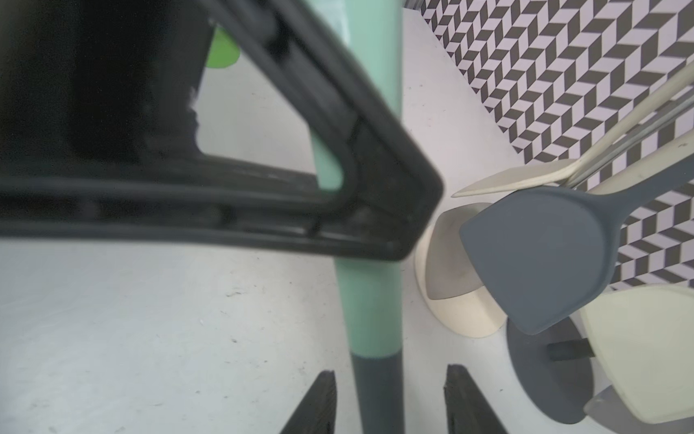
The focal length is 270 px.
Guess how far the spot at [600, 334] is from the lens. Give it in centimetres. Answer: 20.5 centimetres.
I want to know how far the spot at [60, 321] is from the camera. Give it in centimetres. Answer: 20.2 centimetres.
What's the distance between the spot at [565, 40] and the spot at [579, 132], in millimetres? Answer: 130 millimetres.
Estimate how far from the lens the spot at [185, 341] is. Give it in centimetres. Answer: 21.6 centimetres.
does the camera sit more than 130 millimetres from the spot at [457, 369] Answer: Nope.
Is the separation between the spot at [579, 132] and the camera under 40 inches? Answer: Yep.
